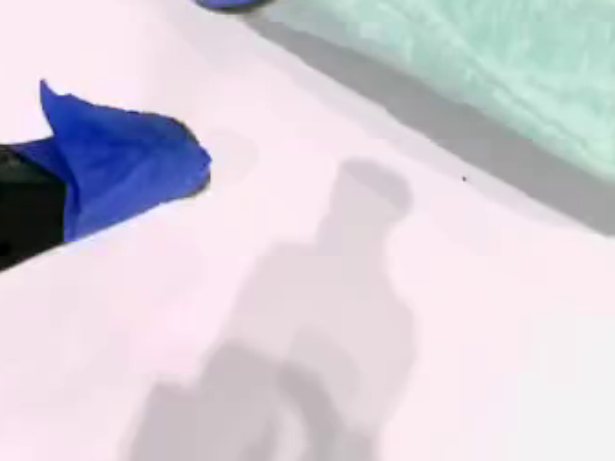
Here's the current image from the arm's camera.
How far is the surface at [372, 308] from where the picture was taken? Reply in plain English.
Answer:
The depth at the surface at [372, 308] is 14.2cm.
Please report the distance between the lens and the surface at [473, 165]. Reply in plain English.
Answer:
Looking through the camera, the surface at [473, 165] is about 14.1cm away.
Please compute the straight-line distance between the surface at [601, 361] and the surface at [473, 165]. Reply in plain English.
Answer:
The real-world distance between the surface at [601, 361] and the surface at [473, 165] is approximately 4.1cm.
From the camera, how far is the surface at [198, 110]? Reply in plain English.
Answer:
From the viewpoint of this photo, the surface at [198, 110] is 17.0cm away.
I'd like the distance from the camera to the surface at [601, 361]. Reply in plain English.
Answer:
The depth at the surface at [601, 361] is 12.4cm.
